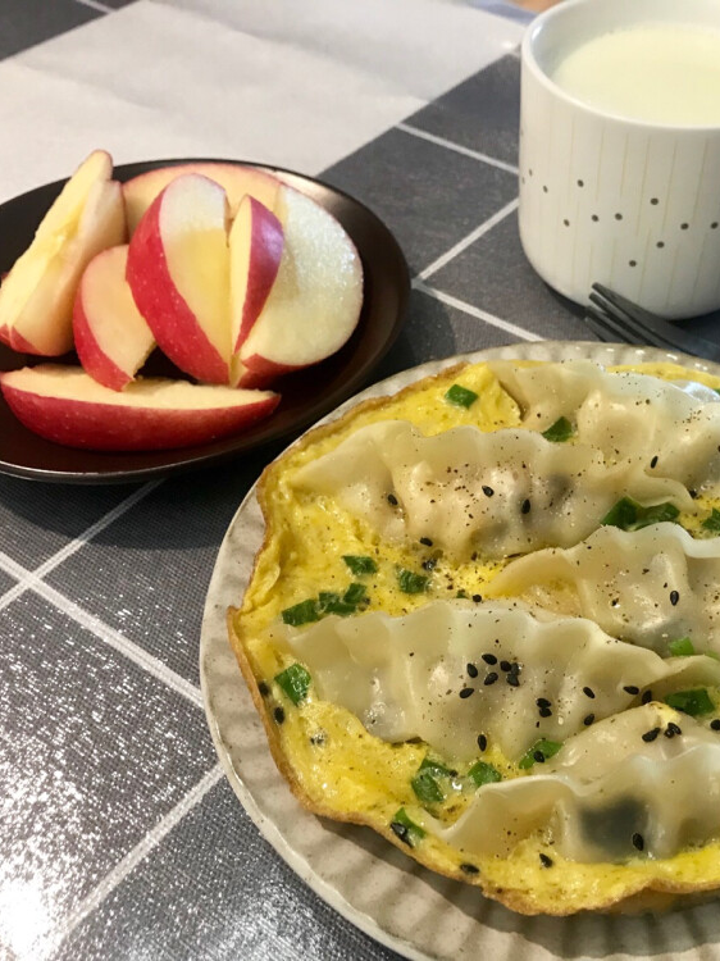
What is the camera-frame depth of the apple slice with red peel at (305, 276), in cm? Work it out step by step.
Edge pixels: (292, 188), (239, 385)
Actual size parallel to the image plane: about 6.5 cm
Apparent size = sqrt((292 - 239)^2 + (385 - 188)^2) = 204 px
Focal length: about 1070 px
Distance = focal length * actual size / apparent size = 1070 * 6.5 / 204 = 34.1 cm
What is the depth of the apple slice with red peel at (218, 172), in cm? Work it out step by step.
Edge pixels: (124, 203), (284, 186)
Actual size parallel to the image plane: about 5.7 cm
Apparent size = sqrt((284 - 124)^2 + (203 - 186)^2) = 161 px
Distance = focal length * actual size / apparent size = 1070 * 5.7 / 161 = 37.9 cm
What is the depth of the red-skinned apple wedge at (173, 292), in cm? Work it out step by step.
Edge pixels: (192, 174), (199, 382)
Actual size parallel to the image plane: about 6.5 cm
Apparent size = sqrt((199 - 192)^2 + (382 - 174)^2) = 208 px
Distance = focal length * actual size / apparent size = 1070 * 6.5 / 208 = 33.4 cm
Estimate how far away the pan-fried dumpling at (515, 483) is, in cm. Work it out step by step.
Edge pixels: (290, 480), (691, 508)
Actual size parallel to the image plane: about 10.6 cm
Apparent size = sqrt((691 - 290)^2 + (508 - 480)^2) = 402 px
Distance = focal length * actual size / apparent size = 1070 * 10.6 / 402 = 28.2 cm
